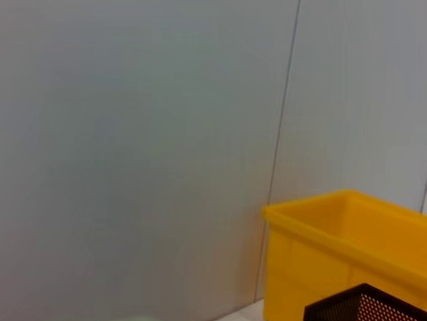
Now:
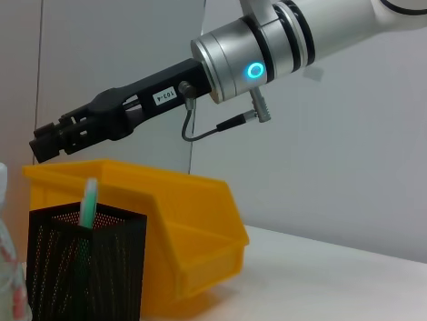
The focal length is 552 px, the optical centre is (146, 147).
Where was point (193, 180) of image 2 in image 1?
out of view
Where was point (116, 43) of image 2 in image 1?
[370, 44]
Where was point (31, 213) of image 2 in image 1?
[307, 311]
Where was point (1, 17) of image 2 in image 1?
[253, 36]
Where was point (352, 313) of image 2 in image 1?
out of view
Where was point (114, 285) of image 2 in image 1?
out of view
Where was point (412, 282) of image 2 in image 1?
out of view
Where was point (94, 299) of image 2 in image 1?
out of view
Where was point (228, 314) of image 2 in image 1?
out of view
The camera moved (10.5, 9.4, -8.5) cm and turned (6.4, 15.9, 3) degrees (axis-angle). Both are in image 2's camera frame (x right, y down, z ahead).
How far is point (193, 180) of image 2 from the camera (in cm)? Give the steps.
Same point in image 1: out of view, so can't triangulate
Estimated depth ≈ 63.3 cm
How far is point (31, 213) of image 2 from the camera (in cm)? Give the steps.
Same point in image 1: (307, 311)
Lens distortion: small
Corrected for the turn = (307, 311) rotated by (-6.4, -15.9, -3) degrees = (162, 367)
Parallax in y = 367 - 213 = 154 px
Pixels from centre = 367 - 147 = 220 px
Depth = (focal length × move down - pixels from centre × move ahead) / parallax = (552 × 9.4 - 220 × (-8.5)) / 154 = (5188.8 - (-1870)) / 154 = 7058.8 / 154 = 45.8 cm
